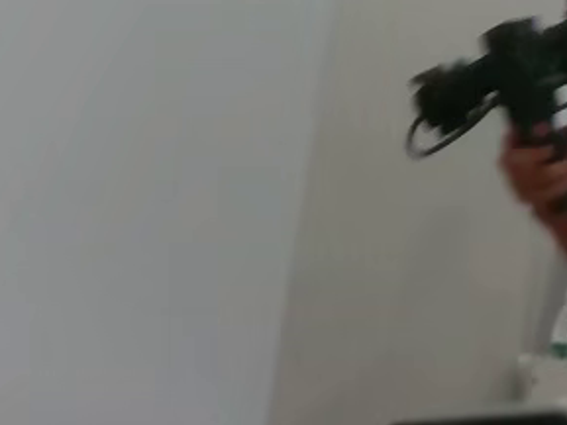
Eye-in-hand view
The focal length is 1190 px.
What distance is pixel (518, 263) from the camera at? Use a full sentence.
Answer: Pixel (518, 263) has a depth from the camera of 2.0 meters.
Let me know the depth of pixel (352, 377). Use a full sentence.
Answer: The distance from the camera to pixel (352, 377) is 1.9 meters.
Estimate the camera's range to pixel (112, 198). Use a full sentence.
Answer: From the lens, pixel (112, 198) is about 0.9 meters away.
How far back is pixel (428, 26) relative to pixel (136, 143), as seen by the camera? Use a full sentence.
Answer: Pixel (428, 26) is more remote from the camera than pixel (136, 143) by 1.1 meters.
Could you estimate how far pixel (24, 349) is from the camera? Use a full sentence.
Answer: The scene depth at pixel (24, 349) is 0.9 meters.
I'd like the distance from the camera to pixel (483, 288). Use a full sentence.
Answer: The estimated depth of pixel (483, 288) from the camera is 2.0 meters.
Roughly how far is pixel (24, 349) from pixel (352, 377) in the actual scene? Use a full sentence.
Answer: The segment joining pixel (24, 349) and pixel (352, 377) has a length of 1.1 meters.
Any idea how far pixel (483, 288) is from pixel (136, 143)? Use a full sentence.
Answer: Measured point to point, pixel (483, 288) and pixel (136, 143) are 1.2 meters apart.
